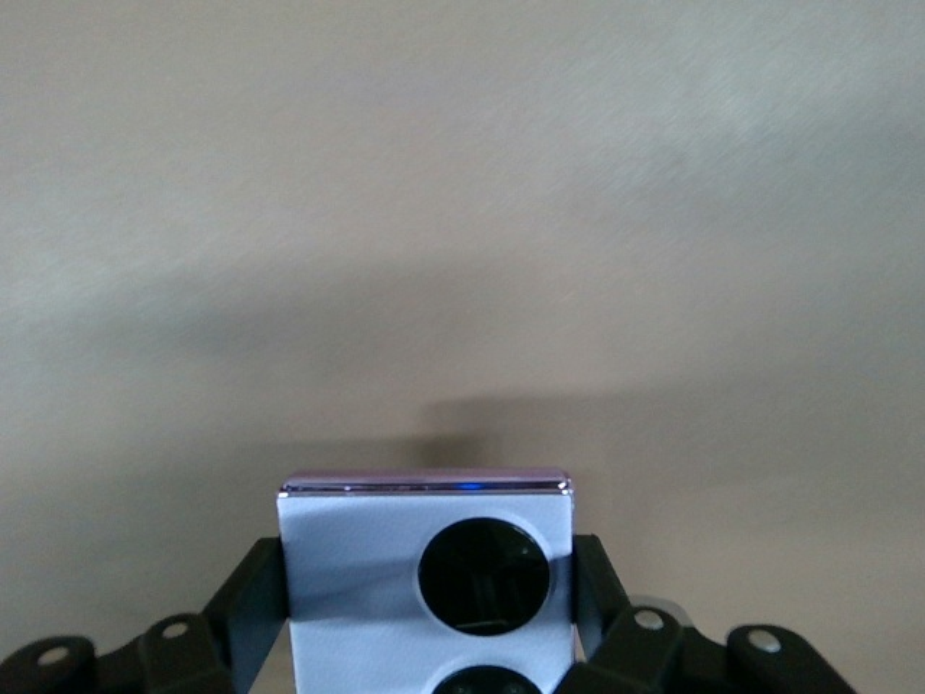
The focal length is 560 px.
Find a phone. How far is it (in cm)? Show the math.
Pixel: (425, 573)
Edge pixels: (288, 581), (570, 581)
Apparent span = 570 - 288 = 282 px
Physical span: about 6.9 cm
Distance = focal length * physical span / apparent span = 560 * 6.9 / 282 = 13.7 cm
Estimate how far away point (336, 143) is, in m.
0.180
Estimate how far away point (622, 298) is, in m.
0.189
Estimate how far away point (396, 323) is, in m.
0.192
